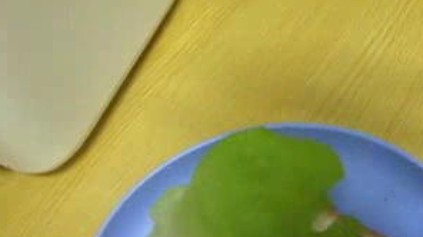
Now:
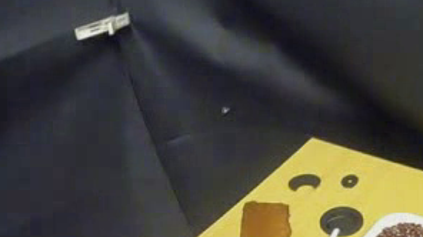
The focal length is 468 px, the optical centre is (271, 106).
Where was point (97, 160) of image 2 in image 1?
out of view
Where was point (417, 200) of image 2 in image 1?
out of view
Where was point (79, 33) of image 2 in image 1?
out of view
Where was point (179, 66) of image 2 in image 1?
out of view
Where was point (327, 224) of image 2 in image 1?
out of view
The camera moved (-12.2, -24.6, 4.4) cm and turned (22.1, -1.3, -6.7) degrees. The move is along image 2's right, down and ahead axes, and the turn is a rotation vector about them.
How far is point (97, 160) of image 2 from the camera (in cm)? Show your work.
Same point in image 1: out of view, so can't triangulate
Depth ≈ 81.3 cm
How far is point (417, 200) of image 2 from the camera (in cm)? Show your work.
Same point in image 1: out of view, so can't triangulate
Depth ≈ 56.2 cm
